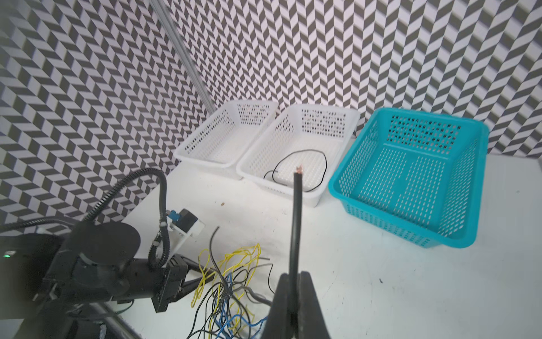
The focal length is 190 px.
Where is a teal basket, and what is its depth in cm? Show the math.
Location: (407, 180)
Opposite edges: (399, 236), (414, 111)
Size in pixels = √((414 − 399)² + (236 − 111)²) = 126 px
Physical size ≈ 30.6 cm
Depth = focal length × physical size / size in pixels = 190 × 30.6 / 126 = 46.1 cm
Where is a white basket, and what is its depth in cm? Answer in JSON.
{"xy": [309, 126], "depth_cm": 68.0}
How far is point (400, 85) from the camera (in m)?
0.491
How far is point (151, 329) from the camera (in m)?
0.429
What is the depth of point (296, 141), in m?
0.729
